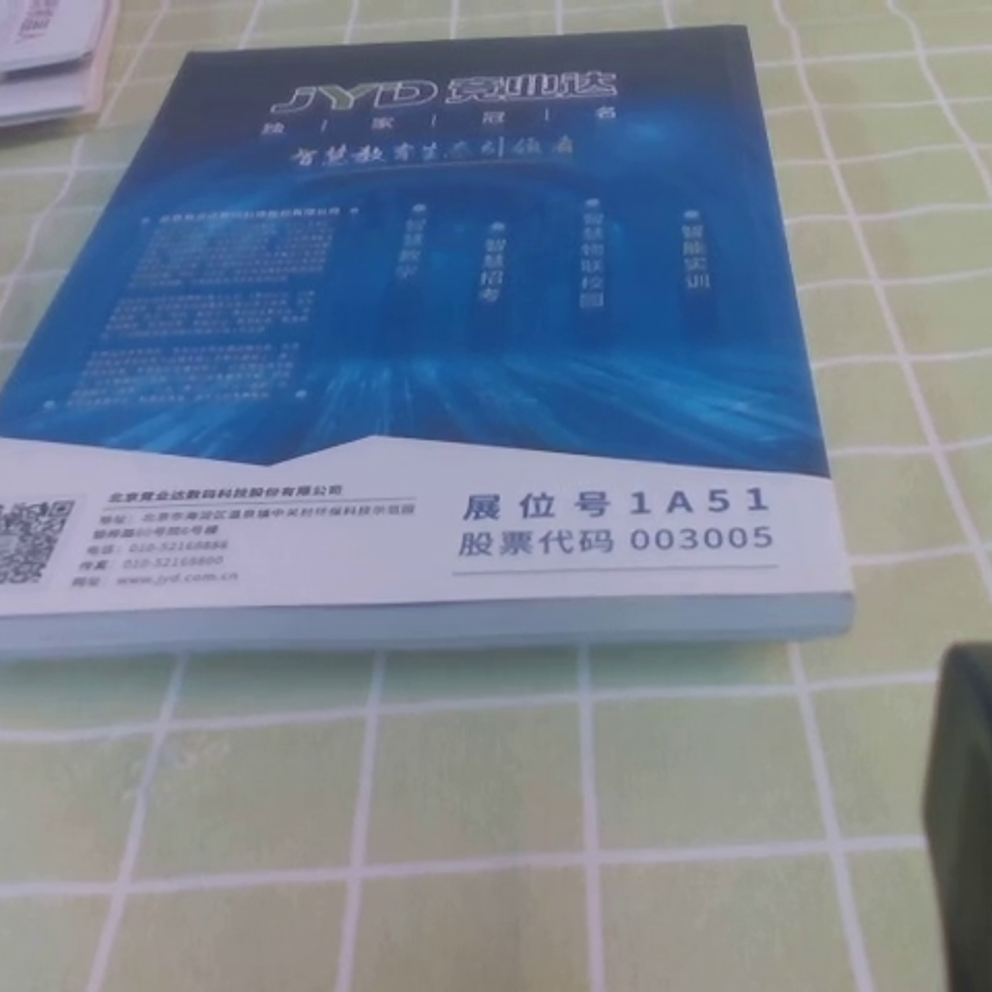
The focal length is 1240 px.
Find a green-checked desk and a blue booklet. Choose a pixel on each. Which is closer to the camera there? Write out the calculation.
Green-checked desk: at (585, 829), depth ≈ 25.5 cm
Blue booklet: at (420, 311), depth ≈ 34.2 cm
Depths: 25.5 < 34.2
Closer to the camera: green-checked desk
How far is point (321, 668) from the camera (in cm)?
29.0
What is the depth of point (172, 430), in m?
0.32
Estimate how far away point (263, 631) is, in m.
0.27
